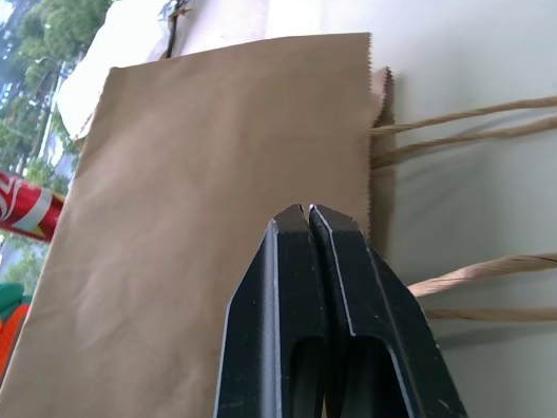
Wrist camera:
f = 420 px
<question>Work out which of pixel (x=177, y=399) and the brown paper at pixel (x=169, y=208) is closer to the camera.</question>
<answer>Pixel (x=177, y=399).</answer>
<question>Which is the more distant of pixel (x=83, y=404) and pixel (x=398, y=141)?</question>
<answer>Pixel (x=398, y=141).</answer>
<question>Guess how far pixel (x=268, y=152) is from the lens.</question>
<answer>16.2 cm.</answer>
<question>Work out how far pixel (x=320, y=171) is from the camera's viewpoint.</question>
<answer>15.1 cm.</answer>
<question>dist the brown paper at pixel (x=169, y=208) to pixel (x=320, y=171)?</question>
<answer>6.1 cm.</answer>
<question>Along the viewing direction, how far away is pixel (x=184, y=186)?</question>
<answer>16.8 cm.</answer>
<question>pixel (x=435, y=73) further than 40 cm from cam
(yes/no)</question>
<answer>No.</answer>
